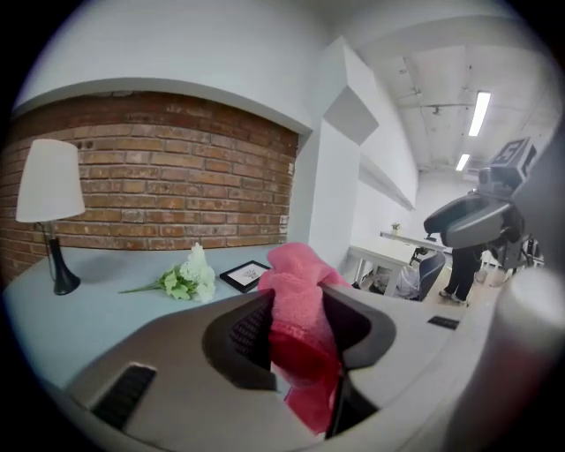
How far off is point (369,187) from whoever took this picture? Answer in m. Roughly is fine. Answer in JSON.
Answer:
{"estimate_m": 1.38}
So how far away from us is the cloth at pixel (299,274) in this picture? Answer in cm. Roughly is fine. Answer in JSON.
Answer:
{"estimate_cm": 9}
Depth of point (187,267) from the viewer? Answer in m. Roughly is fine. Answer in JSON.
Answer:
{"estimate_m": 0.24}
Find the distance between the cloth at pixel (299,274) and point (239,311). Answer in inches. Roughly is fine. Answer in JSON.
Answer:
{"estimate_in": 2}
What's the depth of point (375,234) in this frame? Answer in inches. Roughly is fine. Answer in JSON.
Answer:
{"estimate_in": 67}
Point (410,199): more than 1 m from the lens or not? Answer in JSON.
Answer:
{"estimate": true}
